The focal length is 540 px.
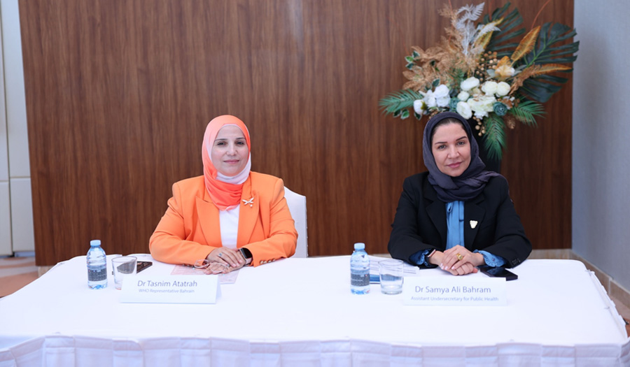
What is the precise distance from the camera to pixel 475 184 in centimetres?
230

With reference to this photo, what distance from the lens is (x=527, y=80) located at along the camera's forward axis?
358cm

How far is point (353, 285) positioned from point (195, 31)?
300 centimetres

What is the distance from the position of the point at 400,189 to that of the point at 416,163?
24cm

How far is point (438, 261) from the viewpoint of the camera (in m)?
1.99

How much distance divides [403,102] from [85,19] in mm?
2469

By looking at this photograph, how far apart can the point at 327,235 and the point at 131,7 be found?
2.32 meters

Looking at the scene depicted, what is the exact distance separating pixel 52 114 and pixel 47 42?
536 millimetres

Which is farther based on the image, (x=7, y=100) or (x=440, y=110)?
(x=7, y=100)

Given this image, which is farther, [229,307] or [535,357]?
[229,307]

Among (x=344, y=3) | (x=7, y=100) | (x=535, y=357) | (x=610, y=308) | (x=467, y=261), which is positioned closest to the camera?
(x=535, y=357)

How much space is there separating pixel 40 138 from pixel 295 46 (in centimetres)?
210

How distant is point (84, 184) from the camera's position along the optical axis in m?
4.27

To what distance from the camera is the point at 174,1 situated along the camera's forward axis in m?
4.11

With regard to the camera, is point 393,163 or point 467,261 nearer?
point 467,261

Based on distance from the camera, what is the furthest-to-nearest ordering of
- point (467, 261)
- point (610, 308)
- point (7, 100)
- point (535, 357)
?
1. point (7, 100)
2. point (467, 261)
3. point (610, 308)
4. point (535, 357)

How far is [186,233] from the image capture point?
2443mm

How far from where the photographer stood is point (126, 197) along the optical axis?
4.30m

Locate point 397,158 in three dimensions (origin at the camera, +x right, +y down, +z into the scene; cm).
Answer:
(66, -20, 430)

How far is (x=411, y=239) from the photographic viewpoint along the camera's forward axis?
7.05 ft

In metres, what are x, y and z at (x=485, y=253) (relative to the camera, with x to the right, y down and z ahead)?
(0.63, 0.26, 2.01)

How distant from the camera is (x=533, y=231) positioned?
4.39 metres

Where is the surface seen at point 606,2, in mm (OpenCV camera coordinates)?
(1959, -1218, 3650)
